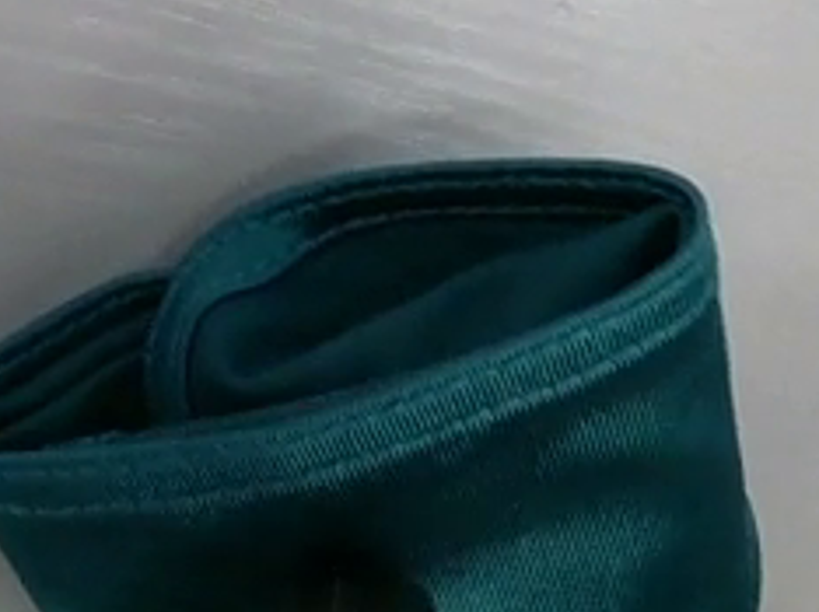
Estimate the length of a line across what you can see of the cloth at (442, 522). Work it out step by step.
Real size ≈ 8.6 cm
Endpoints: (11, 565), (743, 492)
Apparent size = √((743 - 11)² + (565 - 492)²) = 736 px
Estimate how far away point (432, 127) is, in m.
0.162
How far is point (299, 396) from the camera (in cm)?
14.5
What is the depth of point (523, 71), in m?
0.165
